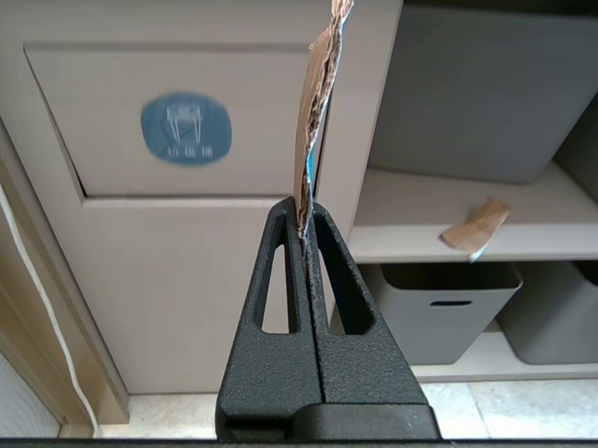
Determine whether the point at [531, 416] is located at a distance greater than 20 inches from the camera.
yep
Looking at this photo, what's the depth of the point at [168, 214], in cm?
~51.5 centimeters
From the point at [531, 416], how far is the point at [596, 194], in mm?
~508 millimeters
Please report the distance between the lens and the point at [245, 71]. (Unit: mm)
~402 millimeters
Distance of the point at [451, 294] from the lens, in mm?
~747 millimeters
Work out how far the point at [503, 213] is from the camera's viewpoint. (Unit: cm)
~68.2 centimeters
